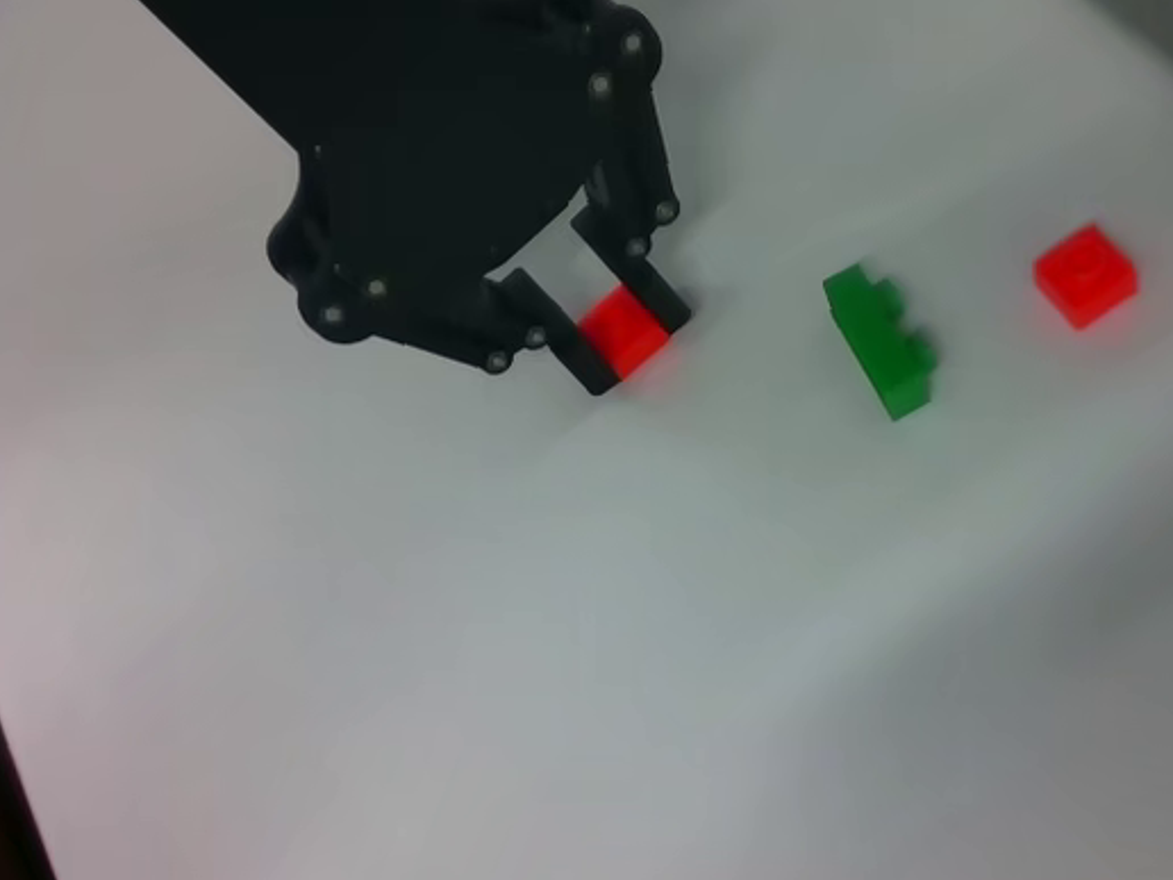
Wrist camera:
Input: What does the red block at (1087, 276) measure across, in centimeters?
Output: 1.7 centimeters.
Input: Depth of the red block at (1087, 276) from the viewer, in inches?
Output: 11.6 inches.
